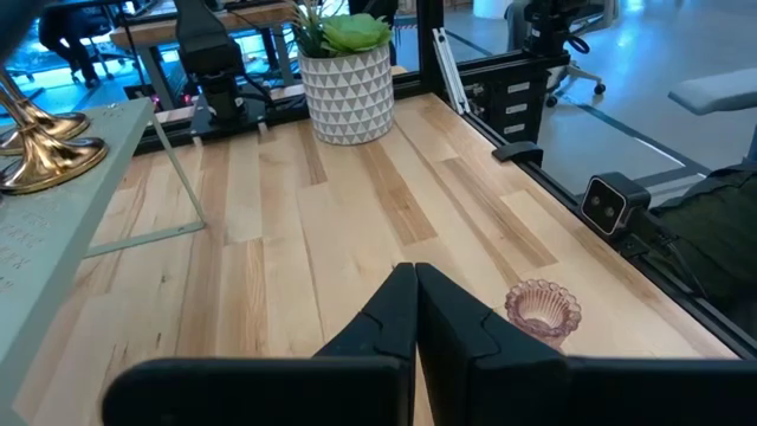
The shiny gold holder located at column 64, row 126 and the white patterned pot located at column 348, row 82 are thirty-two centimetres apart.
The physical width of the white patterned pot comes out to twelve centimetres.
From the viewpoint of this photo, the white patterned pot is fifty-two centimetres away.
